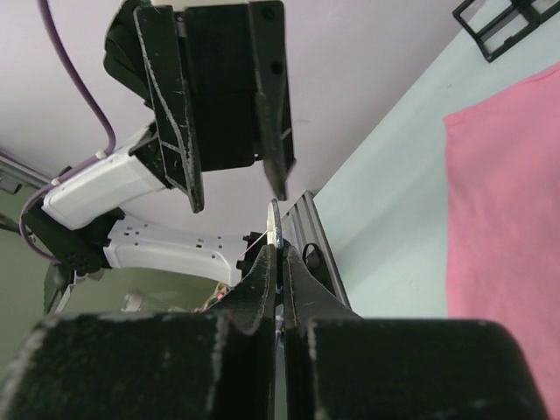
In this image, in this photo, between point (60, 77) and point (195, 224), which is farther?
point (195, 224)

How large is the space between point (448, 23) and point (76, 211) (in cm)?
69.3

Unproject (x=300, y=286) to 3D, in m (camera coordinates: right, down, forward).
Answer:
(0.005, 0.021, 0.095)

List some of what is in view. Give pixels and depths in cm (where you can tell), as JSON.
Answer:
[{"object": "brooch", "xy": [276, 229]}, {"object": "cloth", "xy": [507, 220], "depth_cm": 35.0}]

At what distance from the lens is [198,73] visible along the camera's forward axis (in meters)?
0.21

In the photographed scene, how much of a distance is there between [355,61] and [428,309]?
0.48 meters

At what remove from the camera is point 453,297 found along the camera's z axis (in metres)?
0.36

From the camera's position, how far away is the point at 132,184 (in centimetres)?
37.5

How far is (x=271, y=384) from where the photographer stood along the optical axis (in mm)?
65

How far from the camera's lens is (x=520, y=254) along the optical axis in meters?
0.32

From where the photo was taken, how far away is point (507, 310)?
0.31m

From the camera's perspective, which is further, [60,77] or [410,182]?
[60,77]

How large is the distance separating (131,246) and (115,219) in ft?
0.18

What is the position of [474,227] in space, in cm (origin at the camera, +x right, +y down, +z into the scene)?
(21.2, 1.7, 37.8)

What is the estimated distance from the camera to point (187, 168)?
17.3cm

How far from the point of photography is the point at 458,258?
376mm

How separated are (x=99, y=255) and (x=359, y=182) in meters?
0.44

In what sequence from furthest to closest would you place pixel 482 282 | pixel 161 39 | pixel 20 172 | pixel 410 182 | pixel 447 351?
pixel 20 172 > pixel 410 182 > pixel 482 282 > pixel 161 39 > pixel 447 351
